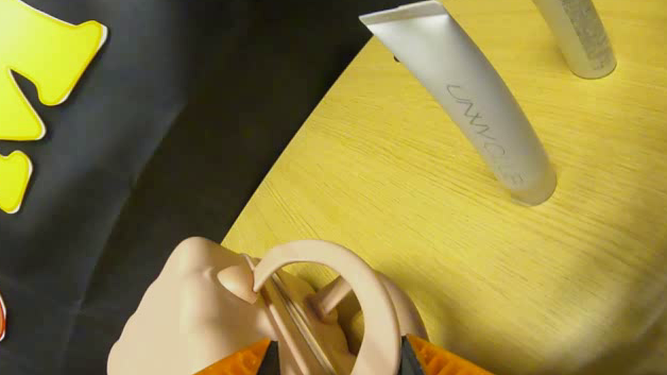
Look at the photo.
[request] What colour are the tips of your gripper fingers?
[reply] The tips of my gripper fingers are orange.
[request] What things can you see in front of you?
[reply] I can see two tubes, a smooth moulded object with a curved handle, a wooden table, a dark surface with bright shapes on it, and my gripper fingers.
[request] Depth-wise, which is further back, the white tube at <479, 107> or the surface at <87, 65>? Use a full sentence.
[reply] Comparing how far the white tube at <479, 107> and the surface at <87, 65> are from the camera, the farther is the surface at <87, 65>.
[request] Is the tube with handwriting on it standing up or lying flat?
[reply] Standing upright
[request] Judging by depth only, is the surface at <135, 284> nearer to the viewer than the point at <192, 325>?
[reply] no
